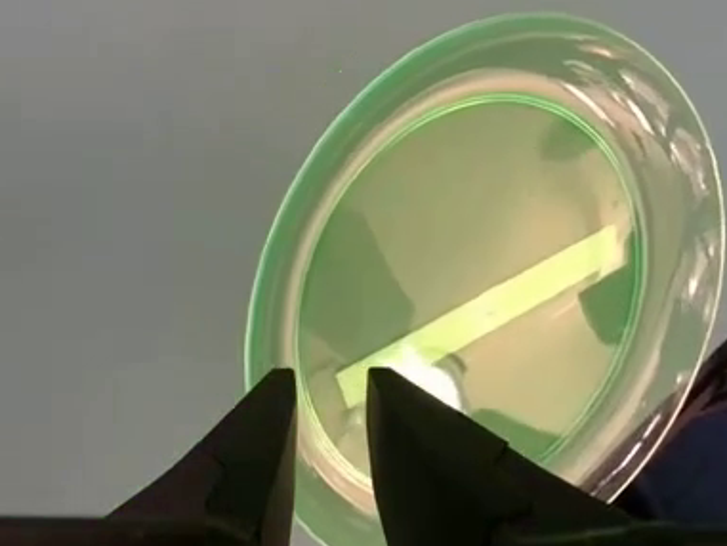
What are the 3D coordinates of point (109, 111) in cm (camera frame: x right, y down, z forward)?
(-5.2, -3.3, 12.0)

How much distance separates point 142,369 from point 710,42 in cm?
19.0

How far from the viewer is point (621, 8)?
18.1 centimetres

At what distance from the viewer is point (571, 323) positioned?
19.9 cm

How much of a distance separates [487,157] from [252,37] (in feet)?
0.235

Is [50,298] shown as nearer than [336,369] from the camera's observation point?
Yes

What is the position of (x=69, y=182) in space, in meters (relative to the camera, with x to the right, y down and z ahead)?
(-0.060, -0.019, 0.120)

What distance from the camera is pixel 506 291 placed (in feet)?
0.607

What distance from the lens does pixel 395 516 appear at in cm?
8.8

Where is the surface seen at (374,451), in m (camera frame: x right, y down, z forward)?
(0.001, 0.028, 0.098)

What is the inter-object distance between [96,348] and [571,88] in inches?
5.50

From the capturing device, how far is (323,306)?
0.521ft

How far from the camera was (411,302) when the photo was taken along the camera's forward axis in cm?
17.1

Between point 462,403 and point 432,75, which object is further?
point 462,403

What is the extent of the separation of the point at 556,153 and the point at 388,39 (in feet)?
0.203

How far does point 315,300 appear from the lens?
15.7cm

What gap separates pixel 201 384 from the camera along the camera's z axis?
0.146 m

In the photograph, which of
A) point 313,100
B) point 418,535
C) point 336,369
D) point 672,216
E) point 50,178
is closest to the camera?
point 418,535

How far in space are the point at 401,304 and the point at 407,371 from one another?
20mm

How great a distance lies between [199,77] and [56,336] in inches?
2.52

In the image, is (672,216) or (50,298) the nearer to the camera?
(50,298)

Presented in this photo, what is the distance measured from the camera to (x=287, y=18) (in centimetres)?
13.5

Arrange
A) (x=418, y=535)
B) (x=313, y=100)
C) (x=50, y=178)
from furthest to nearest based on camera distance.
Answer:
(x=313, y=100)
(x=50, y=178)
(x=418, y=535)
